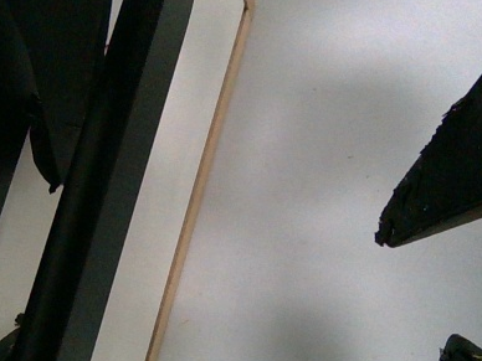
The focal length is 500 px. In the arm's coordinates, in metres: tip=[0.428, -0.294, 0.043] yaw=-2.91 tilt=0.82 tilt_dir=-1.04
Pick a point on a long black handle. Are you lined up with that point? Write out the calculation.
Long black handle: at (91, 232)
Where the gripper would land if lowered vertically: (286, 343)
Error right in the image ≈ -0.011 m
Error up in the image ≈ 0.011 m
Image right, in the arm's axes = (cos(yaw), sin(yaw)) = (cos(-2.91), sin(-2.91)) = (-0.973, -0.230)
Image up, in the arm's axes = (-sin(yaw), cos(yaw)) = (0.230, -0.973)
Move = error right * image right + error up * image up = -0.011 * (-0.973, -0.230) + 0.011 * (0.230, -0.973) = (0.013, -0.008) m
Goal = tip + move = (0.428, -0.294) + (0.013, -0.008) = (0.441, -0.302) m
Distance to move = sqrt(0.013^2 + (-0.008)^2) = 0.015 m
Lined up (within 0.02 m)? 0.015 < 0.02, so yes
